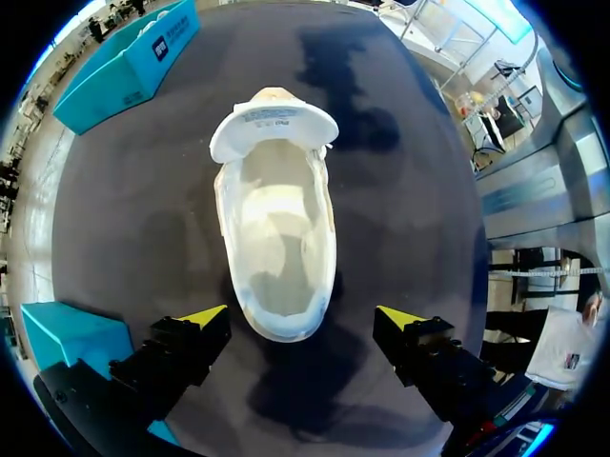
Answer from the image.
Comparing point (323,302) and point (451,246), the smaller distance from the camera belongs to point (323,302).
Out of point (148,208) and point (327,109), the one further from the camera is point (327,109).
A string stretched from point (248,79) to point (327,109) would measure fifteen centimetres.
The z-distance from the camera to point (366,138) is twenty-seven centimetres.
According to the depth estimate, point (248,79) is twenty-seven centimetres from the camera.
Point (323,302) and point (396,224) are seventeen centimetres apart.
